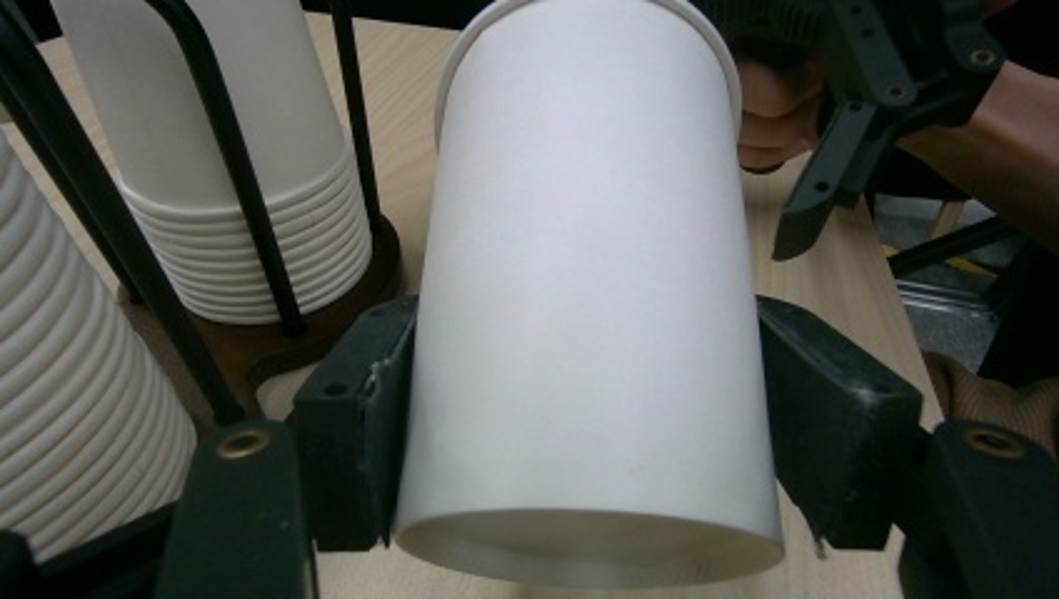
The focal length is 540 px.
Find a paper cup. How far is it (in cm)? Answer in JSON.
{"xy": [590, 480], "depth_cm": 5.6}
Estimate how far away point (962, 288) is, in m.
1.116
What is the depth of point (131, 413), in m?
0.126
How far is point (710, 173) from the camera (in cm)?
7.9
